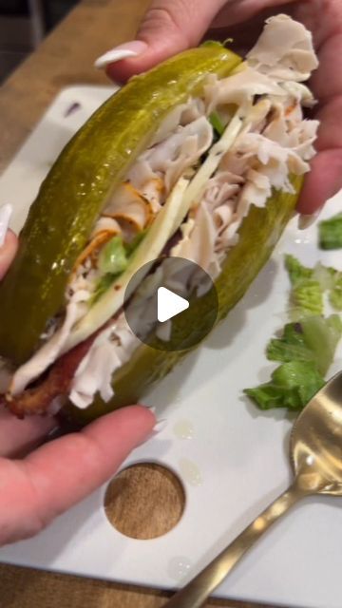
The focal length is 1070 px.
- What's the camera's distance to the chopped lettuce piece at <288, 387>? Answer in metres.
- 0.440 metres.
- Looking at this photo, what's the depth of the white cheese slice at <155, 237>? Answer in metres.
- 0.410 metres.
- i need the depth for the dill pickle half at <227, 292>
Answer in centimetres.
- 43.2 centimetres.
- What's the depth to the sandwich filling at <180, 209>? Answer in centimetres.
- 42.2 centimetres.
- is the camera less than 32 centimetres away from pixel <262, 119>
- No.
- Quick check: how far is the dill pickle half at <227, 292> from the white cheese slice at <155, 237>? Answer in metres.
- 0.042 metres.
